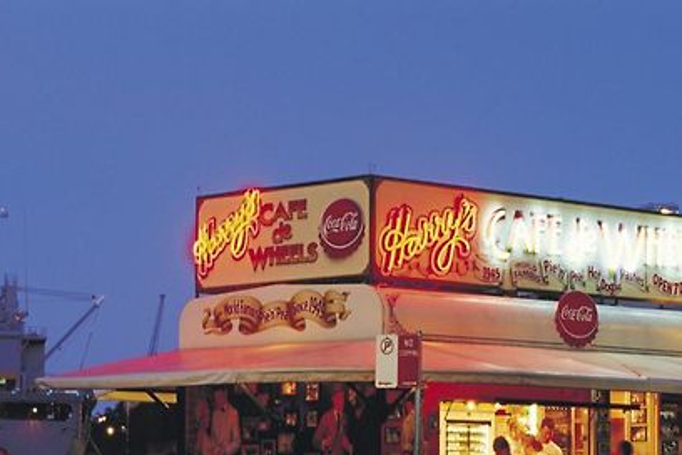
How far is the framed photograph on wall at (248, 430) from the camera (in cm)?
2131.2
